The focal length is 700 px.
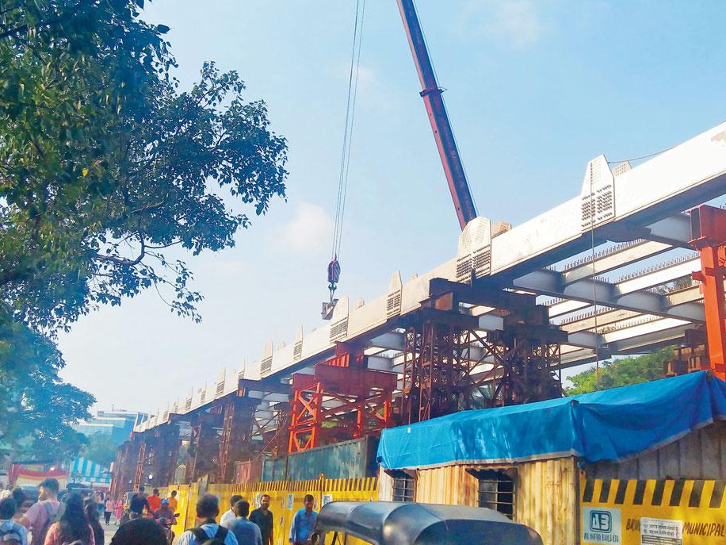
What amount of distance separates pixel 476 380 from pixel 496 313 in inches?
406

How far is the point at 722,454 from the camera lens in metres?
9.73

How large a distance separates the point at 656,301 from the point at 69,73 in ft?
54.6

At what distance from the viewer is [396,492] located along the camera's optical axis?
546 inches

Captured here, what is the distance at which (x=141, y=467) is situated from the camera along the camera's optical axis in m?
60.4

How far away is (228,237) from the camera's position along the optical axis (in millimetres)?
13069

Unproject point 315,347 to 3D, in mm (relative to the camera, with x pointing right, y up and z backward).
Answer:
(-1867, -2952, -27523)

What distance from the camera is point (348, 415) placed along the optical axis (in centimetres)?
3736

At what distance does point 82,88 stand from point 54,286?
13.5ft

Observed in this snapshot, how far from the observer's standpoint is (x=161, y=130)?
11.8 meters

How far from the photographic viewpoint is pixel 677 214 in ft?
46.5

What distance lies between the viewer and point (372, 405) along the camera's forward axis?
3071 centimetres

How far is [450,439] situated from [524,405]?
1.43m

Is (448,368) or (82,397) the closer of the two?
(448,368)

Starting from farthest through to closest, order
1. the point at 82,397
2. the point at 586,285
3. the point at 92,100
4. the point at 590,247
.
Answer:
the point at 82,397, the point at 586,285, the point at 590,247, the point at 92,100

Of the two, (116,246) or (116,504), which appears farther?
(116,504)

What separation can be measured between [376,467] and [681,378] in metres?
11.9

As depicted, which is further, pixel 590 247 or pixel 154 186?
pixel 590 247

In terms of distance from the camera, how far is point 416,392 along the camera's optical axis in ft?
63.9

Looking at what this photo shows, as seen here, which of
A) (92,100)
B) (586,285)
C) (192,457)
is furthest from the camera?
(192,457)

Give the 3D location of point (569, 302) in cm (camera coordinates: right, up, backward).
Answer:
(641, -93, -2150)

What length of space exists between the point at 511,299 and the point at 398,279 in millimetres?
3614

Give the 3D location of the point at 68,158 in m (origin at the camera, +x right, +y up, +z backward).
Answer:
(-3.44, 1.34, -8.33)
